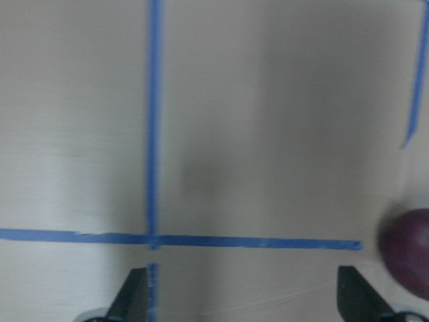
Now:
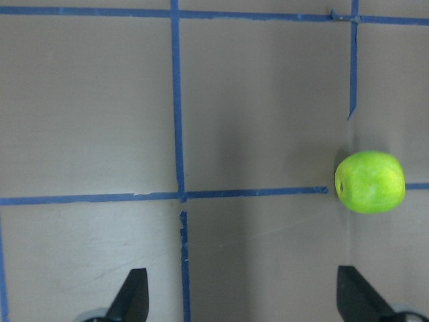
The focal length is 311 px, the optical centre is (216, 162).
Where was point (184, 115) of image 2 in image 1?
[165, 120]
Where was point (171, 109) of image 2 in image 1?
[145, 110]
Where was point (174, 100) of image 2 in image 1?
[151, 95]
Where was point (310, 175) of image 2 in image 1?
[341, 224]
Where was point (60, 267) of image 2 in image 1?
out of view
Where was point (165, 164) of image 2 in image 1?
[130, 193]
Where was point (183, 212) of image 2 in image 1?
[153, 264]
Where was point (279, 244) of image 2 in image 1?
[284, 314]
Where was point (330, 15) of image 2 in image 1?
out of view
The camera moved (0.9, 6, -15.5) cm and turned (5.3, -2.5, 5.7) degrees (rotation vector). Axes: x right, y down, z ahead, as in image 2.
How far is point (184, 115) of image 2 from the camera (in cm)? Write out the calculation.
In image 1: (165, 120)
Lens distortion: small
Corrected for the turn = (165, 120) rotated by (-5.3, 2.5, -5.7) degrees = (177, 154)
Disparity in y = 154 − 115 = 39 px
Pixels from centre = 154 − 162 = -8 px
Depth = (focal length × move down − pixels from centre × move ahead) ÷ disparity = (311 × 6 − (-8) × (-15.5)) ÷ 39 = (1866 − 124) ÷ 39 = 1742 ÷ 39 = 44.7 cm
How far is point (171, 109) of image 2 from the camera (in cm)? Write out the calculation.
In image 1: (145, 110)
Lens distortion: small
Corrected for the turn = (145, 110) rotated by (-5.3, 2.5, -5.7) degrees = (156, 146)
Disparity in y = 146 − 109 = 37 px
Pixels from centre = 146 − 162 = -16 px
Depth = (focal length × move down − pixels from centre × move ahead) ÷ disparity = (311 × 6 − (-16) × (-15.5)) ÷ 37 = (1866 − 248) ÷ 37 = 1618 ÷ 37 = 43.7 cm
